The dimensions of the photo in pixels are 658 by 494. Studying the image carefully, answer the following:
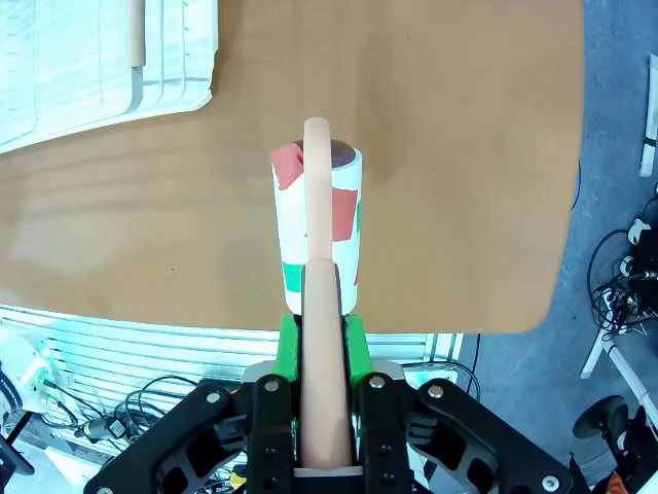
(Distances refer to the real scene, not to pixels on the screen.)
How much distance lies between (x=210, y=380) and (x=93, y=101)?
0.480 m

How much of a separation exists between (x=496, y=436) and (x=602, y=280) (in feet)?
3.827

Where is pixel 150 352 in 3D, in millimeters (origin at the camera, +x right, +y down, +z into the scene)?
(-317, 174, 594)

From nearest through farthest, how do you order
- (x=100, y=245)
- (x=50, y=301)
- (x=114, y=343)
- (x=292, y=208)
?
(x=292, y=208), (x=100, y=245), (x=50, y=301), (x=114, y=343)

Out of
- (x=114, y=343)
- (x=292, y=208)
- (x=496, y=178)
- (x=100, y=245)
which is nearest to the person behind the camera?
(x=292, y=208)

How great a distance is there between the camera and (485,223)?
14.59 inches

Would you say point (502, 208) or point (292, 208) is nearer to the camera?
point (292, 208)

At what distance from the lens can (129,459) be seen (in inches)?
2.86

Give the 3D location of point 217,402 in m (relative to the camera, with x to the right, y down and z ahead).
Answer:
(-0.032, 0.042, 0.097)

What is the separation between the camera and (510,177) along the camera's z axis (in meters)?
0.349

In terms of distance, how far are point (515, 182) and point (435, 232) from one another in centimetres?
10.2

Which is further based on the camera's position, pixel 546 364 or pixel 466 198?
pixel 546 364

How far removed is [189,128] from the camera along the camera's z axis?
0.355 meters

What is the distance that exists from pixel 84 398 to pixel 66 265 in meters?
0.419

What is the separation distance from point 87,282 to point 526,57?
0.601m

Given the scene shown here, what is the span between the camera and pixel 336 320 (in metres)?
0.139

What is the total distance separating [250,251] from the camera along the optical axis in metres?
0.405

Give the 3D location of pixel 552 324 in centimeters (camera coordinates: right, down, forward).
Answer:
(68.6, 21.7, 99.1)

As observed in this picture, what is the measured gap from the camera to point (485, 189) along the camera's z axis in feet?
1.170

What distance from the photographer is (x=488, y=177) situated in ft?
1.152

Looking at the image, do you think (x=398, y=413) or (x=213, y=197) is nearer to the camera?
(x=398, y=413)

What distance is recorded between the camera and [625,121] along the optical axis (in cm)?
74.4

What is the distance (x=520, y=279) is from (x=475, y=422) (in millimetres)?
357
